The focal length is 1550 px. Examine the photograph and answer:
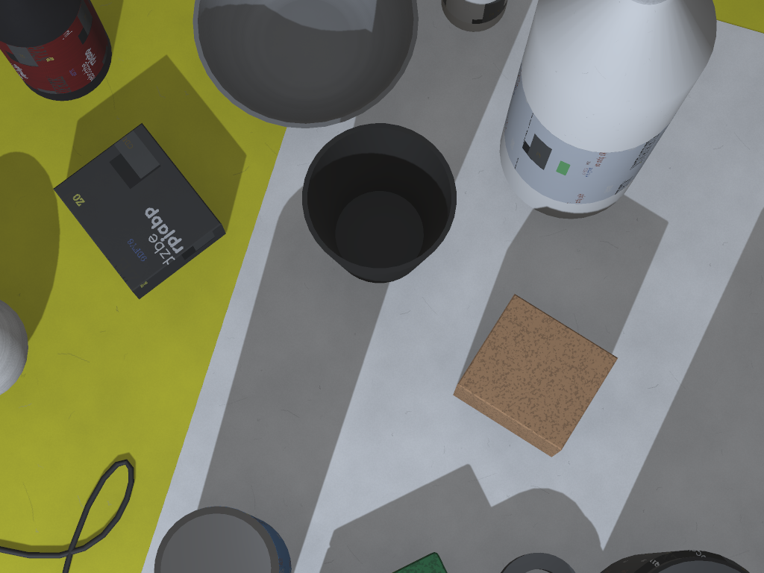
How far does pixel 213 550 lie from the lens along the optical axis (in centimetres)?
81.4

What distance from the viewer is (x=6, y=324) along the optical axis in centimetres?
90.7

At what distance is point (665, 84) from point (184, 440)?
382 millimetres

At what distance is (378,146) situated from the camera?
906 mm

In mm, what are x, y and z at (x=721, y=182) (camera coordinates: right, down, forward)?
(214, -66, 977)

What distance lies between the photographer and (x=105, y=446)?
946 mm

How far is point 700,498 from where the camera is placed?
940 millimetres

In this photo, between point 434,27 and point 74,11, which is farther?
point 434,27

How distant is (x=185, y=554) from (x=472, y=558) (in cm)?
20.0

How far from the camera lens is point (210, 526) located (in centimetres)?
81.7

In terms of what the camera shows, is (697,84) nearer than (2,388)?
No

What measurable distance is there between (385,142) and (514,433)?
0.641 ft

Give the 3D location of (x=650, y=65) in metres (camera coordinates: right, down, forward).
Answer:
(0.125, -0.103, 0.722)

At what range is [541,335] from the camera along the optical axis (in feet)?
2.967

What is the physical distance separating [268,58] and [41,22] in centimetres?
17.0

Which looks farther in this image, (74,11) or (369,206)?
(369,206)

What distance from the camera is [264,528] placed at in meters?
0.820
